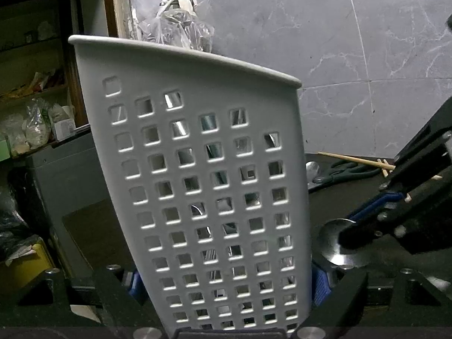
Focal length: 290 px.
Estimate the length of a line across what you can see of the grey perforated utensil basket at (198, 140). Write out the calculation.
True size ≈ 6.2 cm
Edge pixels: (108, 188), (305, 176)
Apparent size = √((305 − 108)² + (188 − 176)²) = 197 px
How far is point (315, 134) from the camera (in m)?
0.58
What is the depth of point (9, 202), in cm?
132.1
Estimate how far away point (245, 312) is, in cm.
10.0
